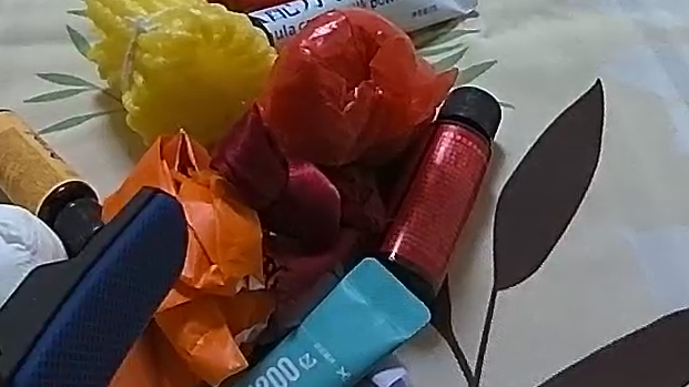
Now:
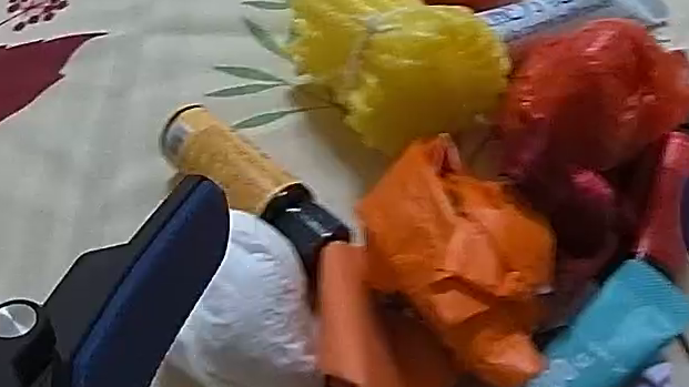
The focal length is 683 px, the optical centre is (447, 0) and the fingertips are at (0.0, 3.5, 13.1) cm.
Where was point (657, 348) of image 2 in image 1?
[386, 353]
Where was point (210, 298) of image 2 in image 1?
out of view
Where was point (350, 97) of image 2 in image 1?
[125, 97]
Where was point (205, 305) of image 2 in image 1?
out of view
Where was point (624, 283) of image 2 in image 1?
[357, 282]
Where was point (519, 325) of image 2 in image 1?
[228, 319]
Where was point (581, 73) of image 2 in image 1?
[298, 65]
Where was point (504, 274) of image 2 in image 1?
[204, 267]
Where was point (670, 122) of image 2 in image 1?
[413, 114]
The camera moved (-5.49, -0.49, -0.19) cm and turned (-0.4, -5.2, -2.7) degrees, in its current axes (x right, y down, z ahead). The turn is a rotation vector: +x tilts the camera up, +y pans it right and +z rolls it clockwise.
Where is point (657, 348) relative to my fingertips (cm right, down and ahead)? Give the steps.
In image 1: (386, 353)
Lens distortion: too large to triangulate
Estimated depth ~ 14.2 cm
Right of the camera ~ 5.0 cm
Down from the camera ~ 8.3 cm
From the fingertips = (right, down, depth) - fingertips = (5.0, 8.3, 14.2) - (0.0, 3.5, 13.1) = (5.0, 4.8, 1.1) cm
If I closed now, would that point be between the fingertips? no
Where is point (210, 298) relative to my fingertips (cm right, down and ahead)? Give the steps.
In image 1: out of view, so can't triangulate
Estimated depth ~ 14.5 cm
Right of the camera ~ -5.7 cm
Down from the camera ~ 7.1 cm
From the fingertips = (right, down, depth) - fingertips = (-5.7, 7.1, 14.5) - (0.0, 3.5, 13.1) = (-5.7, 3.6, 1.4) cm
If I closed now, would that point be between the fingertips? no
